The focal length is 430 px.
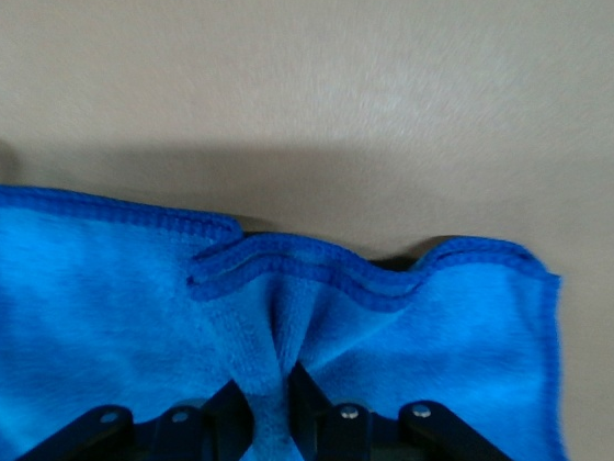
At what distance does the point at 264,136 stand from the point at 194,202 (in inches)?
1.39

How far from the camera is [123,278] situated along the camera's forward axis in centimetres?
15.4

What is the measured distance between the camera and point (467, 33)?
0.142m

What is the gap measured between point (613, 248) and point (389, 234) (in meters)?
0.084

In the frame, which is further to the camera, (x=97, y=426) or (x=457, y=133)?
(x=457, y=133)

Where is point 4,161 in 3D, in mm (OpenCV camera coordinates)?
(-110, -25, 152)

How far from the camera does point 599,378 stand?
168 mm

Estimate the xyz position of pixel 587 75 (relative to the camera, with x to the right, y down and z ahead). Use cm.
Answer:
(9.7, -5.4, 14.5)

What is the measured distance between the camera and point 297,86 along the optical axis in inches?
5.77

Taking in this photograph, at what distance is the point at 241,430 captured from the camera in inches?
4.38

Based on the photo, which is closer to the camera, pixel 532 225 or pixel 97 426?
pixel 97 426

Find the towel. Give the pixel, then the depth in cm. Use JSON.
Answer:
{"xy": [114, 301], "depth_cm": 15.5}

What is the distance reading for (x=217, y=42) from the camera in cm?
14.3

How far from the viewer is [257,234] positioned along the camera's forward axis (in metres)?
0.158

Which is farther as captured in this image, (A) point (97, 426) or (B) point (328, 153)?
(B) point (328, 153)

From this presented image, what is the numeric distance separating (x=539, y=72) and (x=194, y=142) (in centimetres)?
12.3

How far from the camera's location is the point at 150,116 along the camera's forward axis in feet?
0.488

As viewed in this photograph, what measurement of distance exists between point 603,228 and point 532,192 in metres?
0.031
